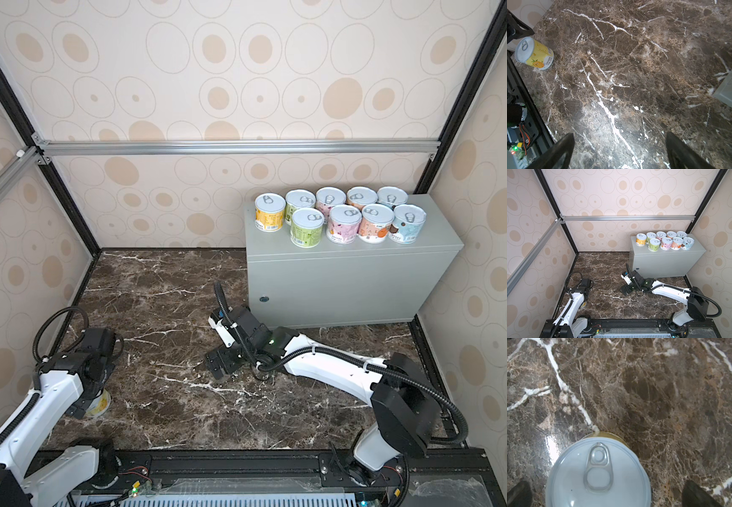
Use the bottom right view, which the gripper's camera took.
Query: In 3D, how far are the fingertips from the yellow tin at (598, 491) in inches? Number only.
Result: 0.7
